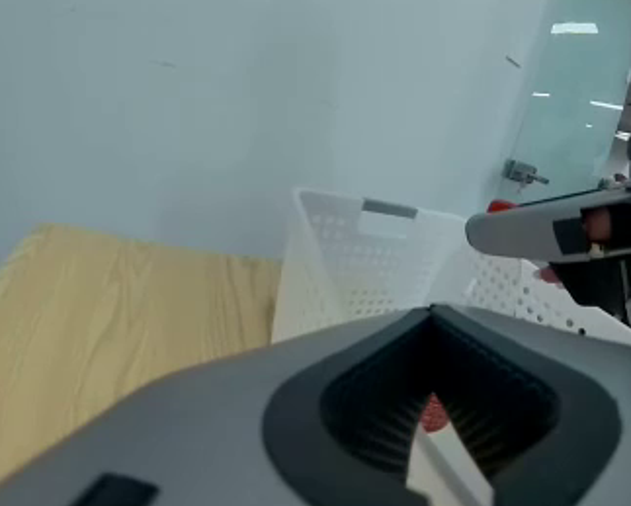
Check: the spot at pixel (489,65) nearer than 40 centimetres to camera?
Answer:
no
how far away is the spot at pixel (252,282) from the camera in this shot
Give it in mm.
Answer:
I'd estimate 532 millimetres.
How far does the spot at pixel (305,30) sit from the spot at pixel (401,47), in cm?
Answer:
It comes to 28.5 centimetres.
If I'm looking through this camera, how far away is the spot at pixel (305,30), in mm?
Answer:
Roughly 633 millimetres from the viewpoint.
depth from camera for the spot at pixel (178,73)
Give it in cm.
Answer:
The spot at pixel (178,73) sits about 64.7 centimetres away.
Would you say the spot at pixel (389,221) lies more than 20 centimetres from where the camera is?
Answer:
yes
